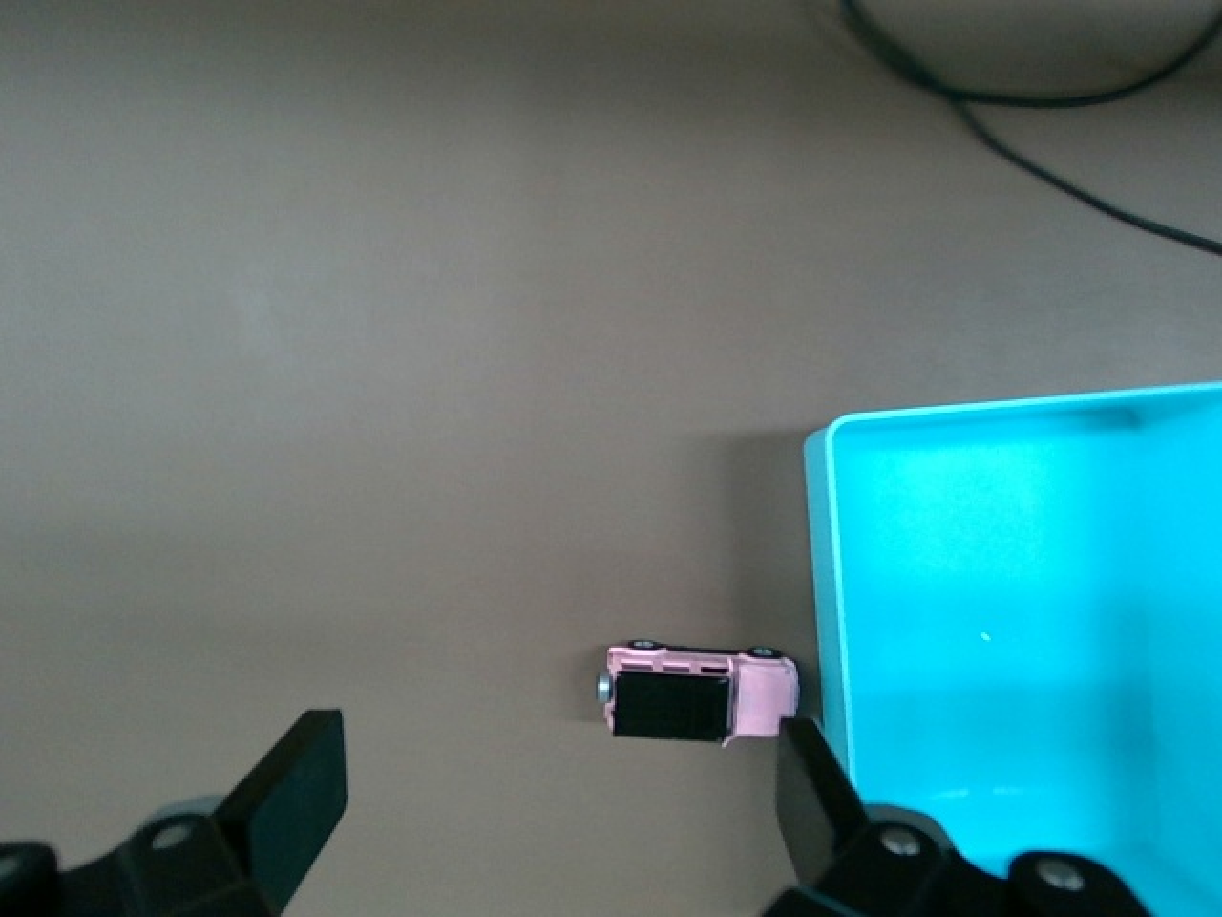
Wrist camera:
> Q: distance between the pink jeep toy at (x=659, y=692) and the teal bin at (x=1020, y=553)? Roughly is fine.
26 centimetres
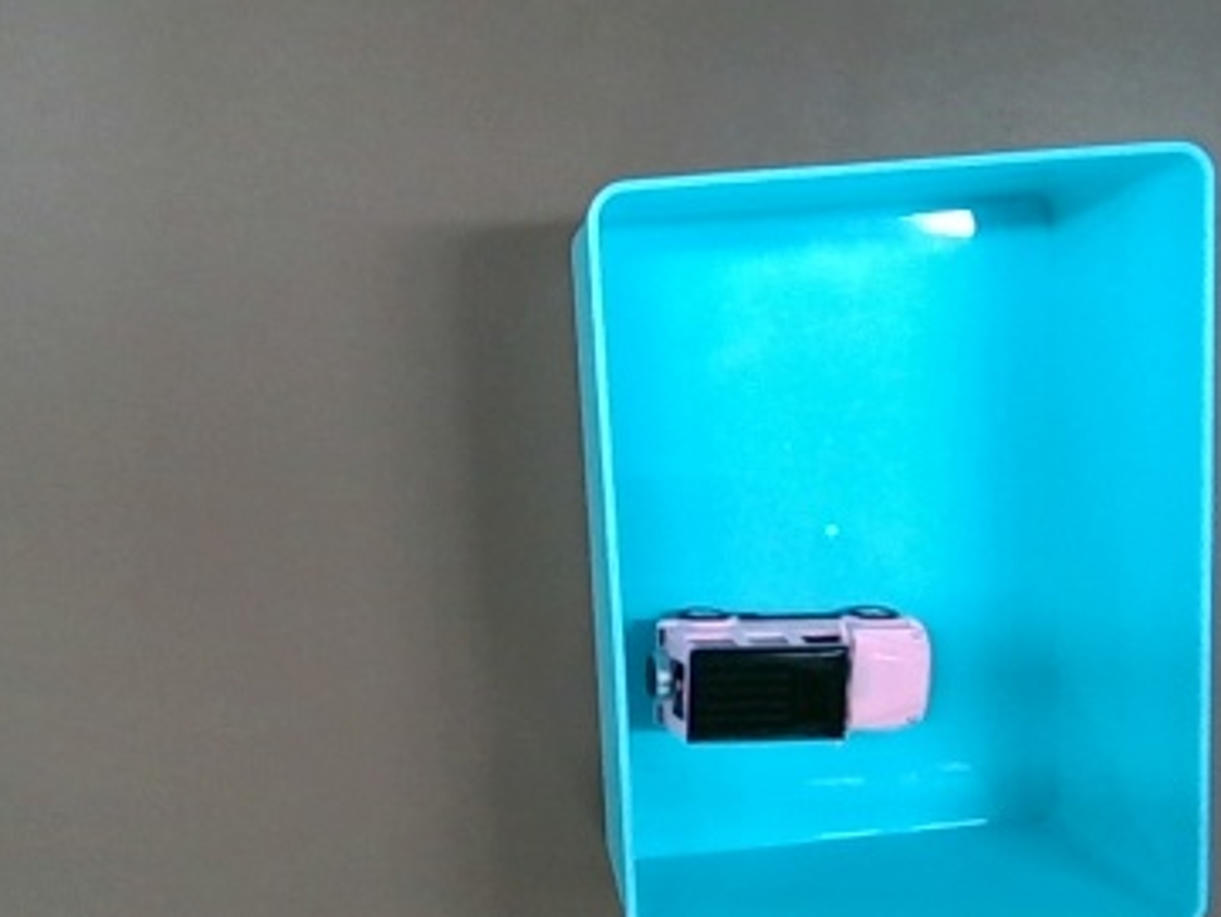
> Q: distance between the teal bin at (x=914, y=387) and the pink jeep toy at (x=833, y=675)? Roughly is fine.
14 centimetres
